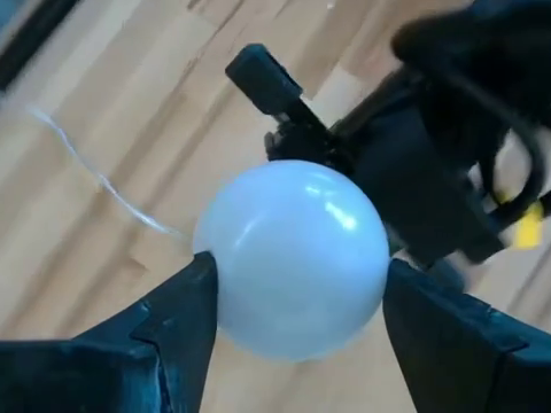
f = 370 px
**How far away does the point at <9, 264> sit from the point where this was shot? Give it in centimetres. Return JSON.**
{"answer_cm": 35.4}

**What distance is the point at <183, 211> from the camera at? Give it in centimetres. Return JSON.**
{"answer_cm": 38.5}

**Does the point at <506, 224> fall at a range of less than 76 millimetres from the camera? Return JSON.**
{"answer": false}

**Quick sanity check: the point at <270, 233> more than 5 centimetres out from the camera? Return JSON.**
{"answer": true}

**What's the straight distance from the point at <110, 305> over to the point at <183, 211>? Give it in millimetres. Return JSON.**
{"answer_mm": 119}

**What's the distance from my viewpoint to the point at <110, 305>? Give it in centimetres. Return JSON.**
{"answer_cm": 36.4}

